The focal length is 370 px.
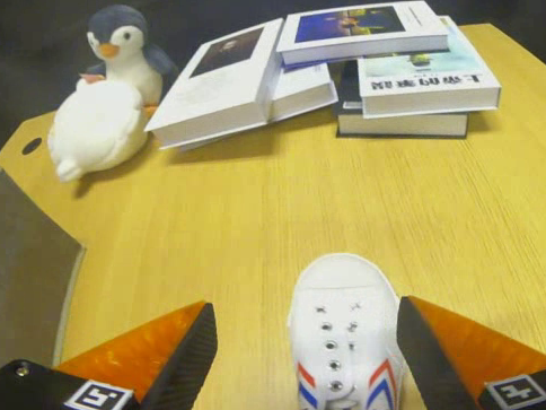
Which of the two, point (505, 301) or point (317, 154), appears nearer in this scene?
point (505, 301)

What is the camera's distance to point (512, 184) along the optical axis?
0.325 metres

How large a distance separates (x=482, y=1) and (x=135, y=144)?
776mm

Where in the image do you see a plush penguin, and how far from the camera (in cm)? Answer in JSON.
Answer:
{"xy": [112, 93], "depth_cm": 49.1}

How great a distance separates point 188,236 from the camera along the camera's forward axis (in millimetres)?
410

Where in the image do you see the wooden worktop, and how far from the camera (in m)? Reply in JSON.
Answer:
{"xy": [531, 217], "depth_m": 0.295}

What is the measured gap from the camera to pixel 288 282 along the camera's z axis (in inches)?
13.36

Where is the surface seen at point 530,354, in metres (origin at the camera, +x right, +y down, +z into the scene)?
(0.078, 0.057, 0.087)

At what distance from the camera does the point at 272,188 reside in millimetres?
422

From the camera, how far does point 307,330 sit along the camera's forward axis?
24.8 centimetres

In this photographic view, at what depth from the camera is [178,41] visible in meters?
0.730

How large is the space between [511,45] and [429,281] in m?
0.506

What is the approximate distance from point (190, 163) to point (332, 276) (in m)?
0.294

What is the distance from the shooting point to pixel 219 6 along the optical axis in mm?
663

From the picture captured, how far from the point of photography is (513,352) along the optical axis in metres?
0.090

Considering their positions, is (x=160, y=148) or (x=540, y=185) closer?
(x=540, y=185)

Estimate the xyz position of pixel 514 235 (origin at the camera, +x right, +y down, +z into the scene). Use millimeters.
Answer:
(223, 39, 292)

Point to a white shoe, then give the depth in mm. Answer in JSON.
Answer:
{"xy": [348, 375], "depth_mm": 215}

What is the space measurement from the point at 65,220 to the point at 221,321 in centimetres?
31.8

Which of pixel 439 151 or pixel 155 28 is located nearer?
pixel 439 151
